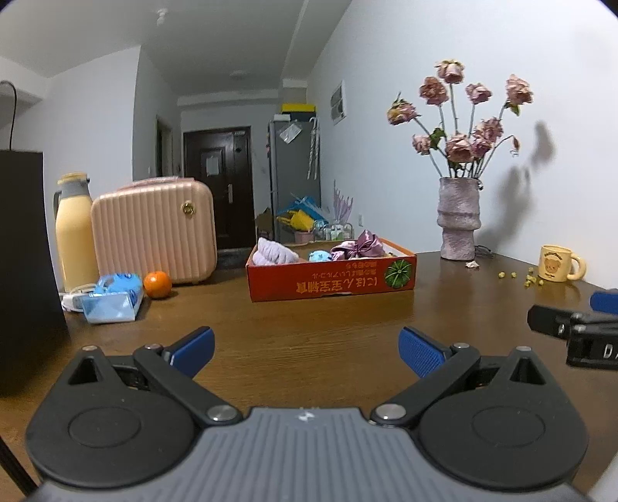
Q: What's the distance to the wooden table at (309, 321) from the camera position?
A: 45.0cm
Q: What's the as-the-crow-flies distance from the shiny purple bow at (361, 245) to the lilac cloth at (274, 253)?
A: 19.0cm
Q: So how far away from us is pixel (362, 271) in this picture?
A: 53.7cm
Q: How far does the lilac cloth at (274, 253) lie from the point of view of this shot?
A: 53.4cm
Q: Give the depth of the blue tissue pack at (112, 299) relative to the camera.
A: 41.9cm
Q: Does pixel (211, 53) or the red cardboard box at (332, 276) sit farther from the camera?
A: pixel (211, 53)
